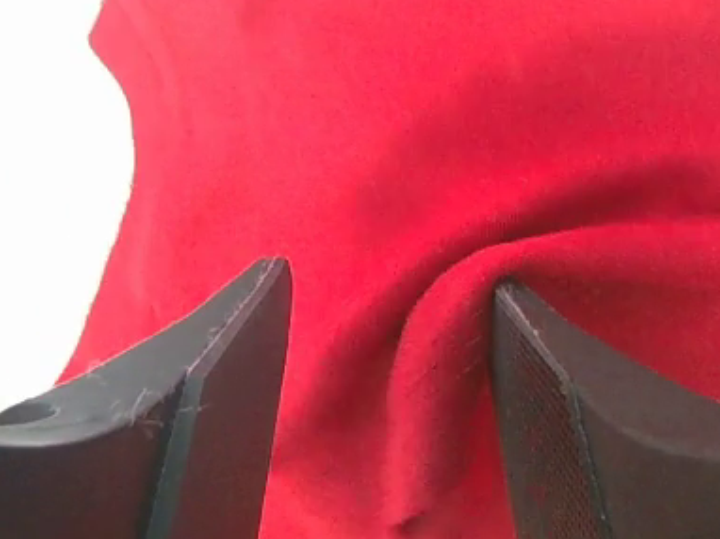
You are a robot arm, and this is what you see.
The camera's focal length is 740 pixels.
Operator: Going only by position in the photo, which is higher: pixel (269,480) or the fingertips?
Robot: In the photo, the fingertips appear higher than pixel (269,480).
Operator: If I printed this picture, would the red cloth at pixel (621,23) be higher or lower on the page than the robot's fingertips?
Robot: In the picture, the red cloth at pixel (621,23) appears higher than the robot's fingertips.
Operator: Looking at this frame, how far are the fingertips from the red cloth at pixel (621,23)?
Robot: The red cloth at pixel (621,23) is 68 mm away.
